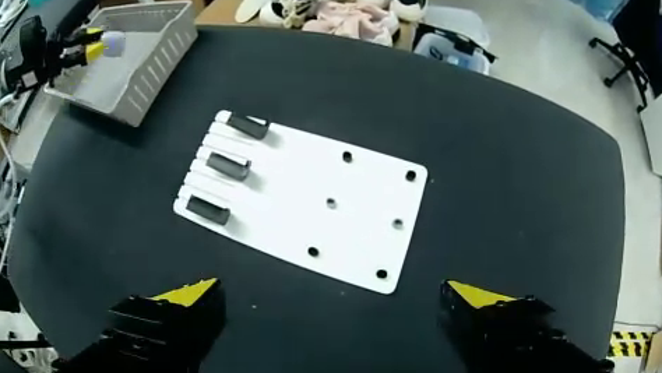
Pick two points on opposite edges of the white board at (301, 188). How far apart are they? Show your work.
True size ≈ 15.9 cm
Edge pixels: (281, 259), (317, 136)
Apparent size = √((317 − 281)² + (259 − 136)²) = 128 px
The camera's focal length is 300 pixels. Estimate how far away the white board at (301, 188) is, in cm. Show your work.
Distance = focal length × true size ÷ apparent size = 300 × 15.9 ÷ 128 = 37.3 cm
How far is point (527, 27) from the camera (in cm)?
144.0
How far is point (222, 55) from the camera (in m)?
0.45
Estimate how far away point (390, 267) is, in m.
0.32
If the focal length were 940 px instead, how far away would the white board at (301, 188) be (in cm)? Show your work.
Distance = focal length × true size ÷ apparent size = 940 × 15.9 ÷ 128 = 116.8 cm
